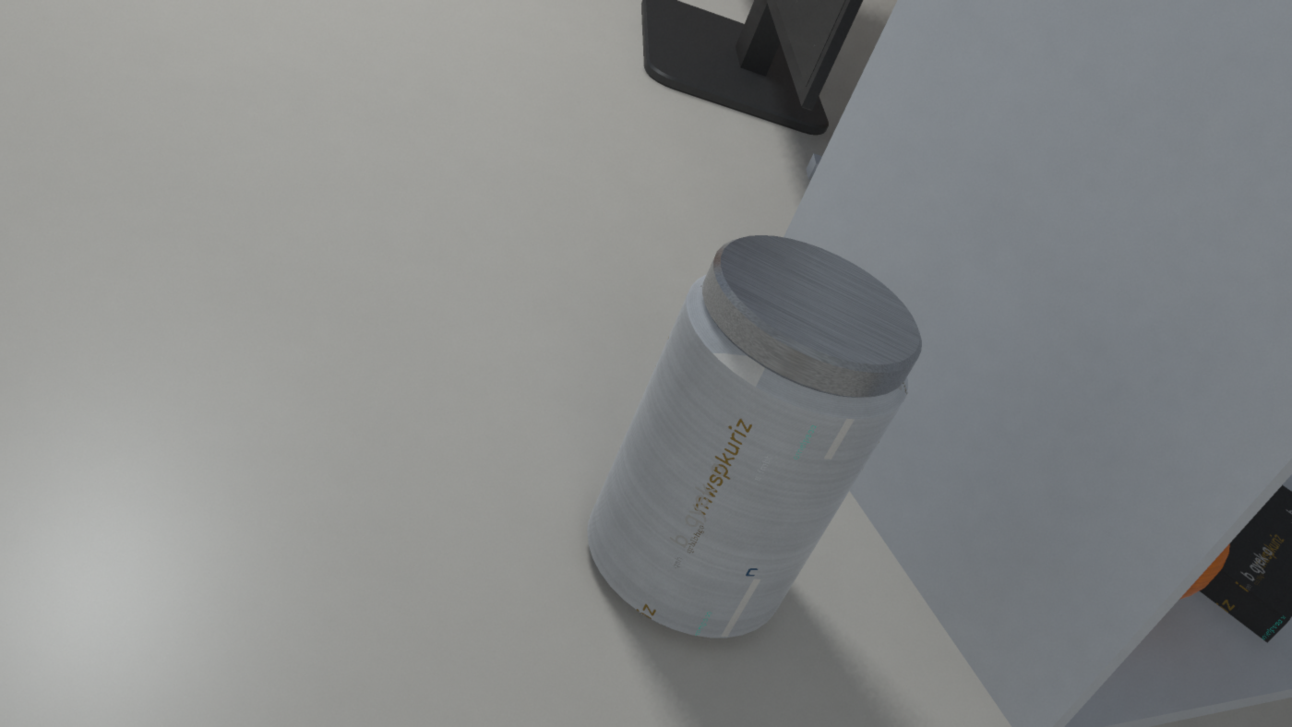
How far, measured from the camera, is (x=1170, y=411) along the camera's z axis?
0.416 m

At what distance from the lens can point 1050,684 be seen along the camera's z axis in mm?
460

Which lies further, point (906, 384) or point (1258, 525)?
point (1258, 525)

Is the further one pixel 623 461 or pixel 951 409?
pixel 951 409

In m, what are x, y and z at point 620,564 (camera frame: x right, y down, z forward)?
(-0.010, 0.080, 0.446)

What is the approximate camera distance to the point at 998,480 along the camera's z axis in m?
0.487

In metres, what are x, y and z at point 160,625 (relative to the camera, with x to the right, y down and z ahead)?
(-0.163, 0.088, 0.376)

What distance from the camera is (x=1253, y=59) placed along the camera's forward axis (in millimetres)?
392

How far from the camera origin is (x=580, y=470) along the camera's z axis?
513 millimetres

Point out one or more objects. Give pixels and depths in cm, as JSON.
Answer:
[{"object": "jar", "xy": [750, 434], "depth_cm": 39.2}]

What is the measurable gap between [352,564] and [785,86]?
2.355 feet

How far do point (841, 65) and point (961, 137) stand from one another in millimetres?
689

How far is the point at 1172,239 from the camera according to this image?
418 millimetres

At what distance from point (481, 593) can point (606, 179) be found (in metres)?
0.393

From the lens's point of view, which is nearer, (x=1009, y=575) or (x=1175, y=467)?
(x=1175, y=467)

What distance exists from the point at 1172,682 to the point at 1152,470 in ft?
0.523

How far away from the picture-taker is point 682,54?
3.243ft

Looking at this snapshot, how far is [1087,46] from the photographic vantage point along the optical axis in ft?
1.486
